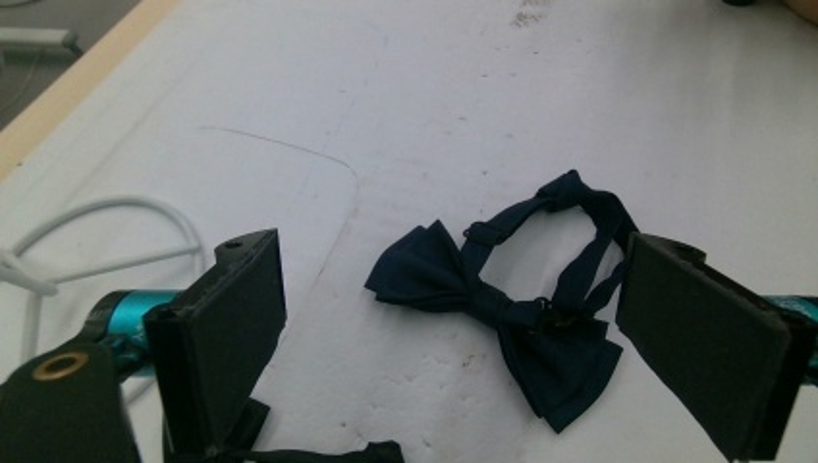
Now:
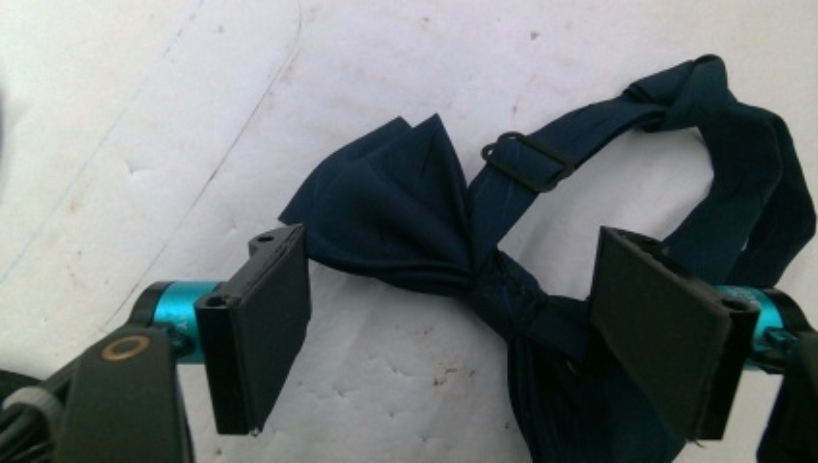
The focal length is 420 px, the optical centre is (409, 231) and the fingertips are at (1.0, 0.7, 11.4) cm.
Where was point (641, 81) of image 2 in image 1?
[542, 187]
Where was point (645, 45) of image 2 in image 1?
[546, 168]
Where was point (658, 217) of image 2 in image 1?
[571, 253]
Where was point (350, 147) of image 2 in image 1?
[395, 244]
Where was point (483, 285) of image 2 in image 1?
[475, 298]
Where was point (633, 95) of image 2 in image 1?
[539, 194]
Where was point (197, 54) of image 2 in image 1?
[304, 211]
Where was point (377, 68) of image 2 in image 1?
[403, 202]
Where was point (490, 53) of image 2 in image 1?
[463, 185]
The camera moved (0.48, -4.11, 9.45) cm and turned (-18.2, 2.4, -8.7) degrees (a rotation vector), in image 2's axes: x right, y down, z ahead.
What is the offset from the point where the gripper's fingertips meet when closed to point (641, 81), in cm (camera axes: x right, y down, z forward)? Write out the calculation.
Same point in image 1: (542, 187)
Lens distortion: small
With the camera's turn undone = (542, 187) rotated by (18.2, -2.4, 8.7) degrees = (549, 66)
Disparity in x = 549 - 641 = -92 px
Pixels from centre = 549 - 409 = 140 px
Depth = (focal length * move right - pixels from centre * move ahead) / disparity = (420 * 0.48 - 140 * 9.45) / (-92) = (201.6 - 1323) / (-92) = -1121.4 / (-92) = 12.2 cm
Right of the camera = (x - centre x) * depth / focal length = (641 - 409) * 12.2 / 420 = 6.7 cm
Down from the camera = (y - centre y) * depth / focal length = (81 - 231) * 12.2 / 420 = -4.4 cm
Offset = (right, down, depth) - fingertips = (6.7, -4.4, 12.2) - (1.0, 0.7, 11.4) = (5.7, -5.1, 0.8) cm
Between the fingers? no
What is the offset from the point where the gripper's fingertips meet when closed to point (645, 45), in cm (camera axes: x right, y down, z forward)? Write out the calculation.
Same point in image 1: (546, 168)
Lens distortion: small
With the camera's turn undone = (546, 168) rotated by (18.2, -2.4, 8.7) degrees = (558, 45)
Disparity in x = 558 - 645 = -87 px
Pixels from centre = 558 - 409 = 149 px
Depth = (focal length * move right - pixels from centre * move ahead) / disparity = (420 * 0.48 - 149 * 9.45) / (-87) = (201.6 - 1408.05) / (-87) = -1206.45 / (-87) = 13.9 cm
Right of the camera = (x - centre x) * depth / focal length = (645 - 409) * 13.9 / 420 = 7.8 cm
Down from the camera = (y - centre y) * depth / focal length = (45 - 231) * 13.9 / 420 = -6.2 cm
Offset = (right, down, depth) - fingertips = (7.8, -6.2, 13.9) - (1.0, 0.7, 11.4) = (6.8, -6.9, 2.5) cm
Between the fingers? no
